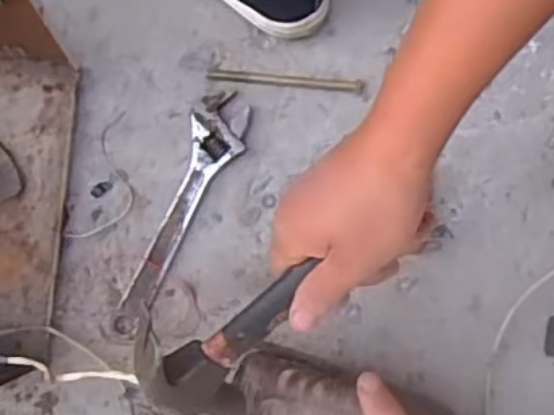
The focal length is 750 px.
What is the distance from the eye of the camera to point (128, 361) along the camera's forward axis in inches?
25.87

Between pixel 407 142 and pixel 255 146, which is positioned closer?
pixel 407 142

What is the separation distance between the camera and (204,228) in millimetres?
676

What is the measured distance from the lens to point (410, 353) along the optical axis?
2.179 ft

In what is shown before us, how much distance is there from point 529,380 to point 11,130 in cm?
50.9

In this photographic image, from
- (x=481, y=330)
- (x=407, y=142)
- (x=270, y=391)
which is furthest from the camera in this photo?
(x=481, y=330)

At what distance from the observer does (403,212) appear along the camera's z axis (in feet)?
1.251

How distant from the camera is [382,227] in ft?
1.260

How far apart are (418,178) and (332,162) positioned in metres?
0.045

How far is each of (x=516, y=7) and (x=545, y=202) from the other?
0.382 meters

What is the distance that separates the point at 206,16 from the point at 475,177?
0.957 ft

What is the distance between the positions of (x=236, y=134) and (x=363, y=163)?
1.041 feet

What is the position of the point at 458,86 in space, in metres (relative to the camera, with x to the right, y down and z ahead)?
(0.086, -0.057, 0.360)

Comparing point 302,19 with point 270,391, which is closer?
point 270,391

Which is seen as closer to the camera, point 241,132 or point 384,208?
point 384,208

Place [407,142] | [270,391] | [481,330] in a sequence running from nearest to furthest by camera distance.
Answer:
[407,142] < [270,391] < [481,330]

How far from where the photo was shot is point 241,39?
708 mm

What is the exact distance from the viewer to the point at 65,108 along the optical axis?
2.238ft

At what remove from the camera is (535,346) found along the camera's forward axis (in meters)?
0.657

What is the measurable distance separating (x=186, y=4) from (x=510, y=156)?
33.4cm

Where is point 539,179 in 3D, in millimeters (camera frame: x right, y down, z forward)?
(237, -25, 691)

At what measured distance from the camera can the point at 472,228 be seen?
0.680 metres

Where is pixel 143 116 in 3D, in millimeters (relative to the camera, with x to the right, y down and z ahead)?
(-124, -84, 692)
